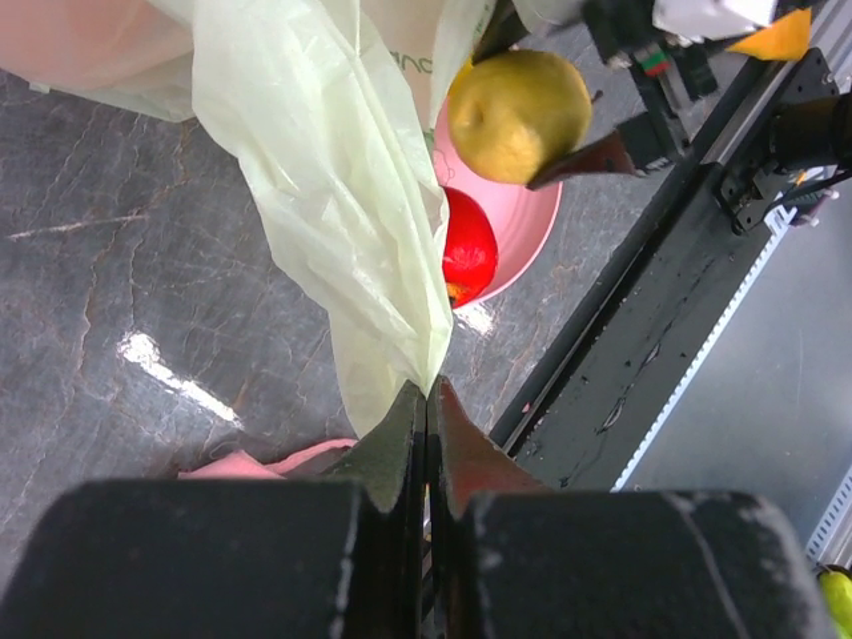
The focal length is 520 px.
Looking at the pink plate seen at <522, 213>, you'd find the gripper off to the left in this shot.
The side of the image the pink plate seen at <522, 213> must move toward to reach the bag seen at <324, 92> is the left.
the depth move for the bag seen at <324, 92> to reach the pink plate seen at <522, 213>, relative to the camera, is farther
